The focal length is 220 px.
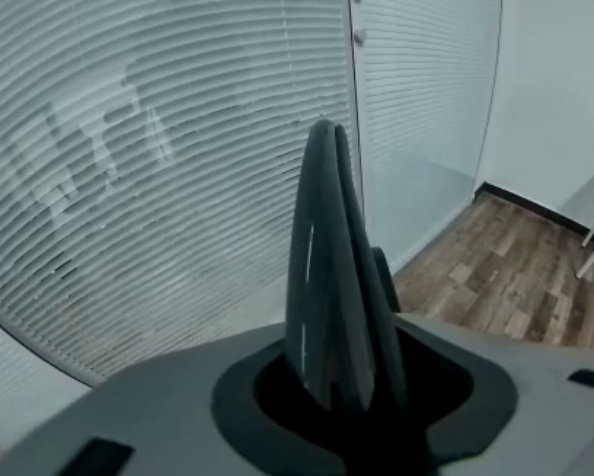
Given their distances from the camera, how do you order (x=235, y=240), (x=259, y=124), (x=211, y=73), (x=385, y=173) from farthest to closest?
(x=385, y=173) → (x=235, y=240) → (x=259, y=124) → (x=211, y=73)

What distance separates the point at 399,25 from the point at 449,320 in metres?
1.214

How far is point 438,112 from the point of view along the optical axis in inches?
27.01

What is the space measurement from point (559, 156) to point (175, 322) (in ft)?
6.914

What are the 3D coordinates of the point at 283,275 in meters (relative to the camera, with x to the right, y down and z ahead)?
(-0.047, 0.126, 0.753)

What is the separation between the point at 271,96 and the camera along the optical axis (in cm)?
44.0

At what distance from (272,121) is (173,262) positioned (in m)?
0.413

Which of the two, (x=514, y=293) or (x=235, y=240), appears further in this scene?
(x=514, y=293)

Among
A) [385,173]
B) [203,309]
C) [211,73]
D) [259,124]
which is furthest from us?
[385,173]

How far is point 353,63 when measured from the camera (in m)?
0.436

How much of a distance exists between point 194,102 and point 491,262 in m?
1.509

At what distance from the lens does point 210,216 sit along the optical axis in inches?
20.95

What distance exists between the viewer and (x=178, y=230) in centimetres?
51.2

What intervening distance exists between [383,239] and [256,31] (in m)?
0.897

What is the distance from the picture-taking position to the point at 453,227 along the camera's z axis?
1233 mm

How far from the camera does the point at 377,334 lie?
0.073m

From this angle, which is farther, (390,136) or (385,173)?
(385,173)

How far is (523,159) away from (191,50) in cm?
185.4

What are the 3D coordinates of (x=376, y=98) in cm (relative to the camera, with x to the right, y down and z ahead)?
(21.7, -41.6, 54.0)

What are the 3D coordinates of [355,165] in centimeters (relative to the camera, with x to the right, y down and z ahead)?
(17.7, -22.6, 63.9)

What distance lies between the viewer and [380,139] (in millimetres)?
633

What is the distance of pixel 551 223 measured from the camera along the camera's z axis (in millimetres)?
943

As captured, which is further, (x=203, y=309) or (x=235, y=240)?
(x=203, y=309)
